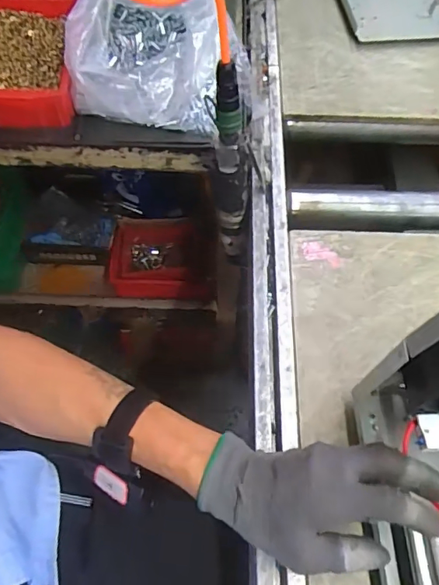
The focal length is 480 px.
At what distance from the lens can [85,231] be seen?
0.96 metres

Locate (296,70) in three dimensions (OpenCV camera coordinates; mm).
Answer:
(107, -310, 662)

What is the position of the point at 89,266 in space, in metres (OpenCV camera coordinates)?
(-0.267, -0.054, 0.989)

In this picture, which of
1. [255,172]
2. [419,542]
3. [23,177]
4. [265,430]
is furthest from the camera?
[23,177]

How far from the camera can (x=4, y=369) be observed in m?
0.40

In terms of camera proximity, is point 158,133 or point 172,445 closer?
point 172,445

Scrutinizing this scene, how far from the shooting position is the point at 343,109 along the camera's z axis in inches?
25.58

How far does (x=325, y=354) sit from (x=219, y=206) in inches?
8.79

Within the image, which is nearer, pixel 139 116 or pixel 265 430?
pixel 265 430

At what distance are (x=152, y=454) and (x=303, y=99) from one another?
501 mm

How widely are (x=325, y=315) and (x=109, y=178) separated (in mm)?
581

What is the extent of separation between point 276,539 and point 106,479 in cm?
16.2

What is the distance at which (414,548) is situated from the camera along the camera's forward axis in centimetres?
37.6

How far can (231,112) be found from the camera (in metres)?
0.49

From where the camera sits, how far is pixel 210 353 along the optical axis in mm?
1128

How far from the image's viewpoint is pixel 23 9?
0.63m

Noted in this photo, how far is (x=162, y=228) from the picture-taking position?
3.078 ft

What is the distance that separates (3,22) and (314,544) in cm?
69.9

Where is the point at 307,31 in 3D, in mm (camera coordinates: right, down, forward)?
(129, -383, 693)

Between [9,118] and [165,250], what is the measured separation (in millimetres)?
410

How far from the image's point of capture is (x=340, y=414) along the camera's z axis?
46.7 cm

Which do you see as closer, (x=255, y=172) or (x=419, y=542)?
(x=419, y=542)

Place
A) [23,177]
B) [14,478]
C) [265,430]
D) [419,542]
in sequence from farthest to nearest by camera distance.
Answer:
[23,177] > [14,478] > [265,430] > [419,542]
